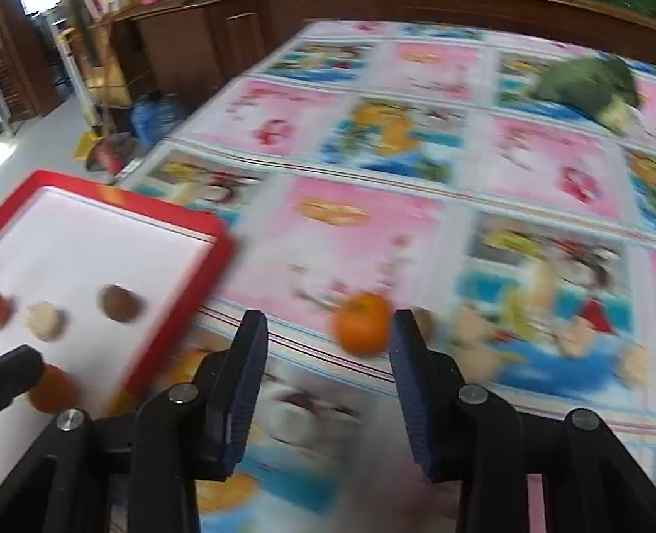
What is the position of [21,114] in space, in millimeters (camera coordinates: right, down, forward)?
(-3071, -1408, 2722)

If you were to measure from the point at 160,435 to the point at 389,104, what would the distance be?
38.3cm

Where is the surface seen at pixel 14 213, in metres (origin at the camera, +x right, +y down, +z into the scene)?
(-0.321, -0.044, 0.298)

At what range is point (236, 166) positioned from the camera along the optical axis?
0.34 metres

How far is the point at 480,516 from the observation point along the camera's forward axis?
1.95 inches

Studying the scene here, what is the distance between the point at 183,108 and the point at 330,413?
160.0 cm

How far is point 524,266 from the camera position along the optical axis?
23.0 centimetres

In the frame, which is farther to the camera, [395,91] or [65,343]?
[395,91]

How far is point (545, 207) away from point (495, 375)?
0.14 meters

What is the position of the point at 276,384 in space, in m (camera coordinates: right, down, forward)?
(-0.028, 0.065, 0.205)

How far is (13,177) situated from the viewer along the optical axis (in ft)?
6.61

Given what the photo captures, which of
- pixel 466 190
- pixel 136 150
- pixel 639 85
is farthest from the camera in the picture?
pixel 136 150

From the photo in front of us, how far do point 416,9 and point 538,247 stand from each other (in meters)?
1.12

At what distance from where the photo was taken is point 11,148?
2.37 meters

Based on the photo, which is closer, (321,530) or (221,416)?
(221,416)

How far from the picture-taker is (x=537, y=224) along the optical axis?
249mm

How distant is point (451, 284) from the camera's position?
232 millimetres

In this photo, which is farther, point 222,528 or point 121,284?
point 121,284

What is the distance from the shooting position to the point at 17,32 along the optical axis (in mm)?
2085

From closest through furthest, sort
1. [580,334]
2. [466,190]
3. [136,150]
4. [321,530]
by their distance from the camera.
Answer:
[321,530] → [580,334] → [466,190] → [136,150]

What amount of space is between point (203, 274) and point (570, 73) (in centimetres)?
41.9

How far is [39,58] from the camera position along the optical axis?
95.66 inches

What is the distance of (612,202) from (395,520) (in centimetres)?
28.0
